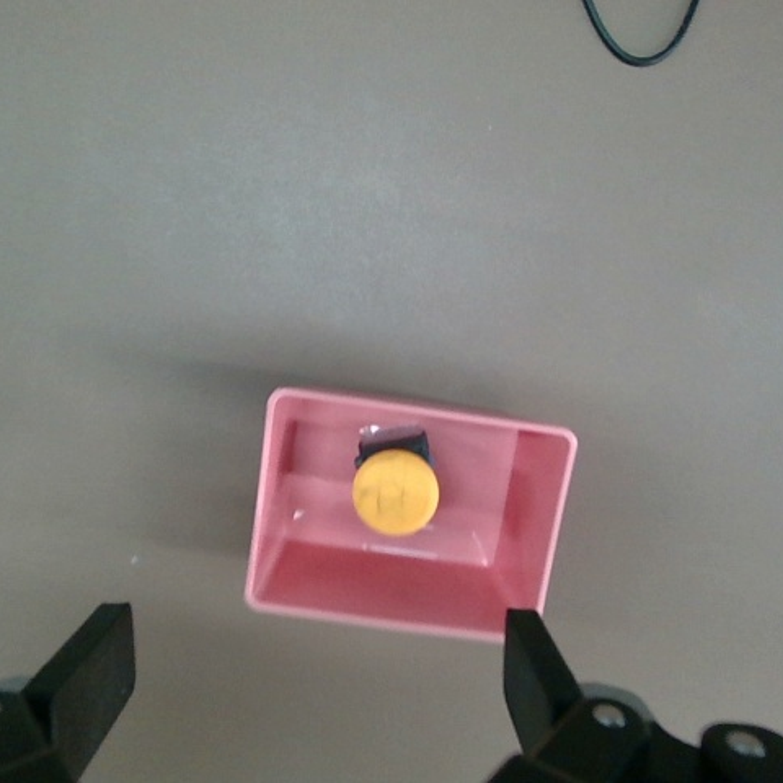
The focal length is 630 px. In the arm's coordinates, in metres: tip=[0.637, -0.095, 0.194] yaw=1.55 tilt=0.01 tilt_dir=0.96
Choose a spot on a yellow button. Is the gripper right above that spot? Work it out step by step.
Yellow button: pixel (397, 485)
Spot straight below the gripper: (340, 456)
Error right in the image ≈ 0.027 m
Error up in the image ≈ 0.005 m (measured parallel to the ground, though from here the point appears below the landing spot)
Image right, in the arm's axes = (cos(yaw), sin(yaw)) = (cos(1.55), sin(1.55)) = (0.021, 1.000)
Image up, in the arm's axes = (-sin(yaw), cos(yaw)) = (-1.000, 0.021)
Move = error right · image right + error up · image up = 0.027 · (0.021, 1.000) + 0.005 · (-1.000, 0.021) = (-0.004, 0.027) m
Target = tip + move = (0.637, -0.095) + (-0.004, 0.027) = (0.633, -0.068) m
Length of the move = √((-0.004)² + 0.027²) = 0.027 m
Lined up (within 0.02 m)? 0.027 ≥ 0.02, so no
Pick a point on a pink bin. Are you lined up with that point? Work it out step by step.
Pink bin: pixel (447, 579)
Spot straight below the gripper: (340, 456)
Error right in the image ≈ 0.059 m
Error up in the image ≈ -0.069 m
Image right, in the arm's axes = (cos(yaw), sin(yaw)) = (cos(1.55), sin(1.55)) = (0.021, 1.000)
Image up, in the arm's axes = (-sin(yaw), cos(yaw)) = (-1.000, 0.021)
Move = error right · image right + error up · image up = 0.059 · (0.021, 1.000) + (-0.069) · (-1.000, 0.021) = (0.070, 0.058) m
Target = tip + move = (0.637, -0.095) + (0.070, 0.058) = (0.707, -0.037) m
Length of the move = √(0.070² + 0.058²) = 0.091 m
Lined up (within 0.02 m)? 0.091 ≥ 0.02, so no
